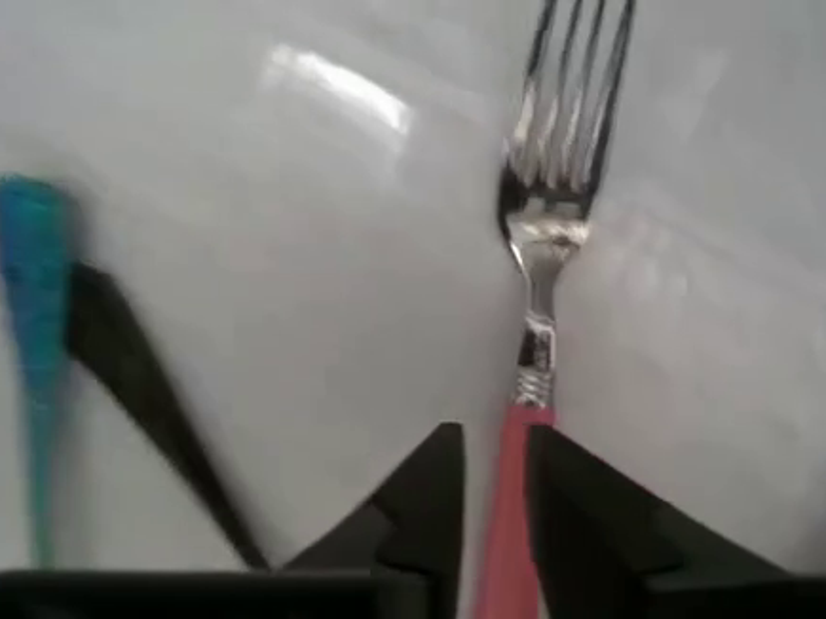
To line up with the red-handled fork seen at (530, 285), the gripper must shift right.
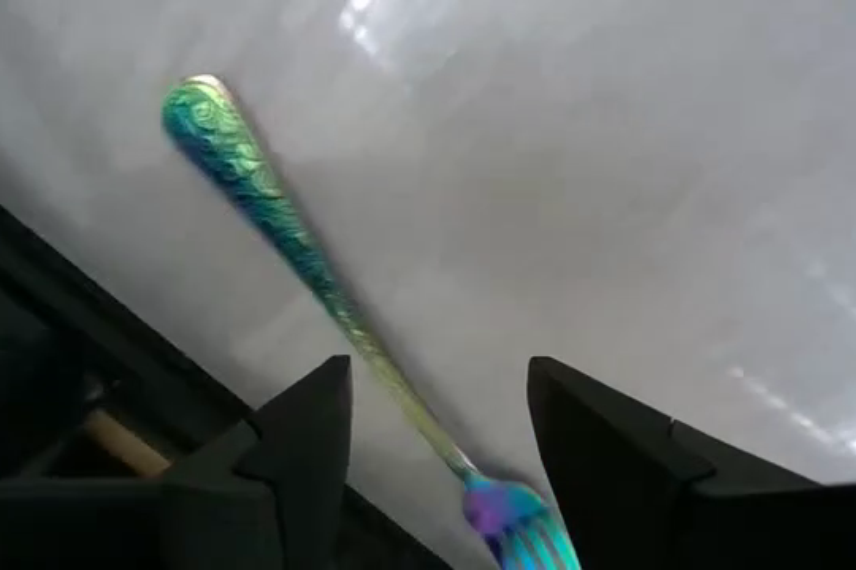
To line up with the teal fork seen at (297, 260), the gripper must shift left.
